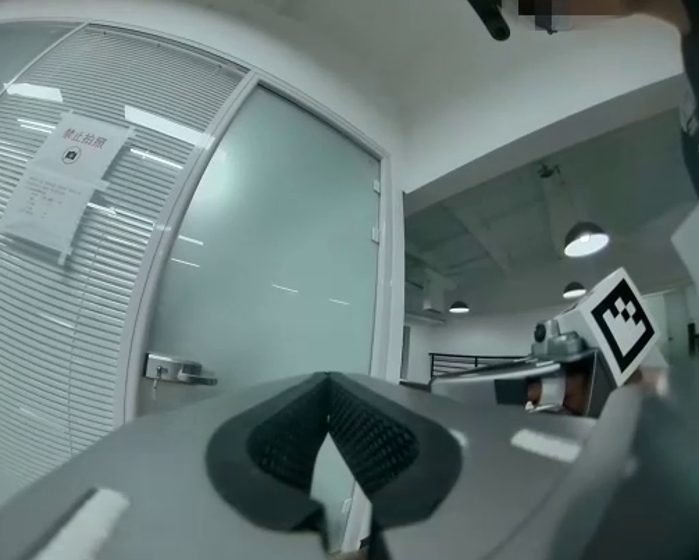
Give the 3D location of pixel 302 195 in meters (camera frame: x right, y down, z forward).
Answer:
(-0.192, -0.353, 0.812)

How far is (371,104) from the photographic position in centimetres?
125.5

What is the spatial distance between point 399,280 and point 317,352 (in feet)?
1.750

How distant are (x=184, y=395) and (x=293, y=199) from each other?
2.570 feet

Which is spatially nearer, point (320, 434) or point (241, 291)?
point (320, 434)

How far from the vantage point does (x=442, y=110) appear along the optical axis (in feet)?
3.926

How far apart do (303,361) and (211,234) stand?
53.7cm

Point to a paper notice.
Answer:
(66, 191)

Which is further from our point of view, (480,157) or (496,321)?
(496,321)

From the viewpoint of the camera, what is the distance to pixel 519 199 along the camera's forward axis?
2687 millimetres

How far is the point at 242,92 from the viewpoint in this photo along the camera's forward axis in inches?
25.53

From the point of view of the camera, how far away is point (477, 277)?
496.0cm

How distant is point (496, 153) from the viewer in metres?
0.873

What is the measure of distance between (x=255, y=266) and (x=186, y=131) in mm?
556

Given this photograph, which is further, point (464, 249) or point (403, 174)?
point (464, 249)

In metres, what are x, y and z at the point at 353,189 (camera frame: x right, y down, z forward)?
(0.026, -0.461, 1.014)

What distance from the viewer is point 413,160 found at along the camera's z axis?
1285 millimetres

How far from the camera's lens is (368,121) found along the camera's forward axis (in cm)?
117.3
